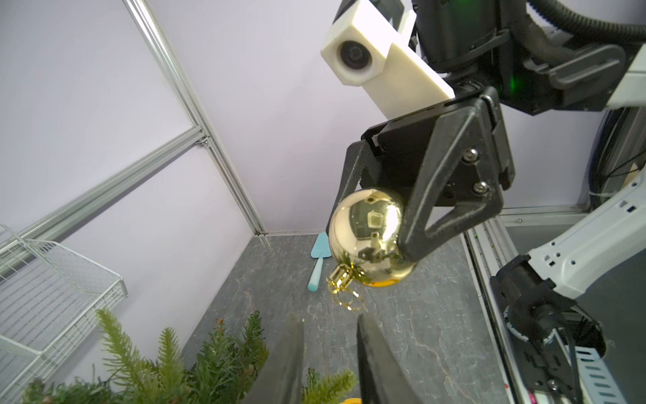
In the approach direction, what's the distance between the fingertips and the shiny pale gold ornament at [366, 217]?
3.7 cm.

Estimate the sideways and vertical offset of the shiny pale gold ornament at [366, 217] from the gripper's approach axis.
2.1 cm right, 2.8 cm up.

